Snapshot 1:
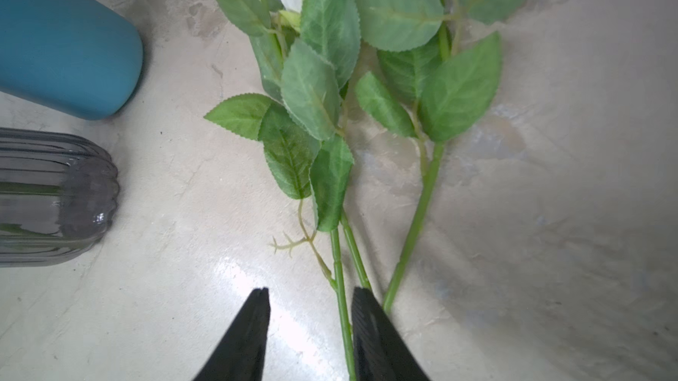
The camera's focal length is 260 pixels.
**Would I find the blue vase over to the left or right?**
Left

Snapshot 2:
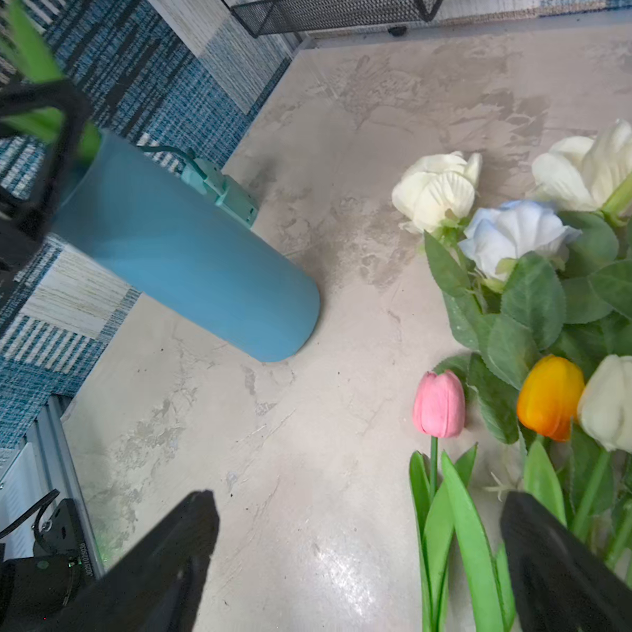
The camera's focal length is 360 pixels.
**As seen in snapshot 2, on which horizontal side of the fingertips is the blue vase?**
Left

